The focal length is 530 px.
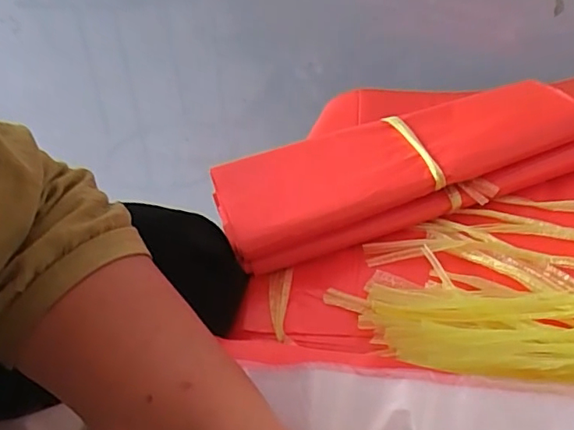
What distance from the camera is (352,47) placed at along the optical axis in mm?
1004

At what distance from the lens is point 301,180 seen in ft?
1.557

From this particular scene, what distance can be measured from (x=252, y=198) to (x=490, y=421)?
0.282 metres

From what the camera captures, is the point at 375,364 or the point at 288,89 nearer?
the point at 375,364

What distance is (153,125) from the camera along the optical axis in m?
1.313

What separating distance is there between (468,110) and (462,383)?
0.314 m

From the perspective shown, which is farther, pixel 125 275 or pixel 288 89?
pixel 288 89

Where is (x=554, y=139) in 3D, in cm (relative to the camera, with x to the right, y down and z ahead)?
(25.4, -7.2, 49.2)

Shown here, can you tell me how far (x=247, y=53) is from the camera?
112.0cm

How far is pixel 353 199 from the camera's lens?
45.8 cm

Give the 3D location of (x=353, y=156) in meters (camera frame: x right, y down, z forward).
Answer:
(0.062, -0.054, 0.491)

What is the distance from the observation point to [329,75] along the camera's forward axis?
113.2 centimetres

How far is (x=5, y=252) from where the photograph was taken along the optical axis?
296mm

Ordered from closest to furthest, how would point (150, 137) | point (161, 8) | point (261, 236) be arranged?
1. point (261, 236)
2. point (161, 8)
3. point (150, 137)

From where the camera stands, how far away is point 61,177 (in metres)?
0.339

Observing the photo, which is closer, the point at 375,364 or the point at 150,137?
the point at 375,364

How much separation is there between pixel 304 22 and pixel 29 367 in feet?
2.701

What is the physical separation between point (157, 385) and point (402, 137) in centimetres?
34.9

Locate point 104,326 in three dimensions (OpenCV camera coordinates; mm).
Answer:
(-95, 58, 276)

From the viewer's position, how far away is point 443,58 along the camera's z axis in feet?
3.143

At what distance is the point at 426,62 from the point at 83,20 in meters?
0.724

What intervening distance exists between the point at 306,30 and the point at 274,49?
0.107 meters

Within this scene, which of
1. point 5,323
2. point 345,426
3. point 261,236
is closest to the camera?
point 345,426
